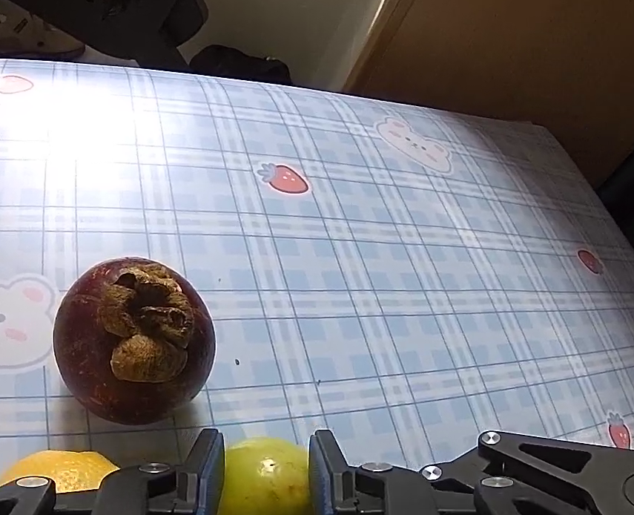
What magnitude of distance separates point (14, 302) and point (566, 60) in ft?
1.789

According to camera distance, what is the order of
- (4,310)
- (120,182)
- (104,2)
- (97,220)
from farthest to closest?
(104,2), (120,182), (97,220), (4,310)

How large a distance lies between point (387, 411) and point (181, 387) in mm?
114

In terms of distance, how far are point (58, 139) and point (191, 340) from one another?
17.2 cm

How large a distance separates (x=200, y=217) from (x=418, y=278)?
0.130 metres

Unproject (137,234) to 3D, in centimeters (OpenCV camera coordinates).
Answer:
(-8.8, -1.2, 26.2)

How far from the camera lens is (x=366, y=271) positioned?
0.309 metres

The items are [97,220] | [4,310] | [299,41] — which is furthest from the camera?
[299,41]

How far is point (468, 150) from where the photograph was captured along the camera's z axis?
1.485ft

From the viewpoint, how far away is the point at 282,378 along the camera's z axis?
9.62 inches

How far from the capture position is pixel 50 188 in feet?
0.846

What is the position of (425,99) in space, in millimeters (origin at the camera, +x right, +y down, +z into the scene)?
(118, -171, 577)

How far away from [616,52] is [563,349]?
1.155ft

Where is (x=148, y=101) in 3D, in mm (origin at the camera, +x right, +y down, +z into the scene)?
(-105, -101, 332)

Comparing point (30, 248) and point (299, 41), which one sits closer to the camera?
point (30, 248)

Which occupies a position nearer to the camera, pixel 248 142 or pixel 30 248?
pixel 30 248

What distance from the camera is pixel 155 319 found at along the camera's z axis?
0.566 ft

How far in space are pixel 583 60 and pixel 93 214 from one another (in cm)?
50.3

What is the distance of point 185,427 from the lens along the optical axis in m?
0.211

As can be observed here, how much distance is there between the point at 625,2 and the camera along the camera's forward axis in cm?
45.4

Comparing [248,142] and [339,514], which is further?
[248,142]

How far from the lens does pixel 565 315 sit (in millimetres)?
365

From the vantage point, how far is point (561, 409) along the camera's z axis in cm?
30.6
